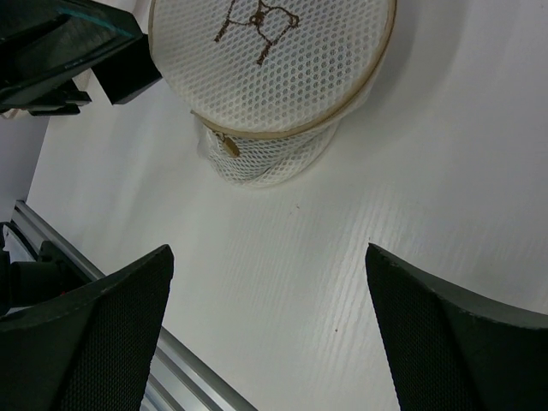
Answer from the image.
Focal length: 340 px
Tell me whether the small dark bra drawing or the laundry bag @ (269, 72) is closer to the end effector's fingertips.
The laundry bag

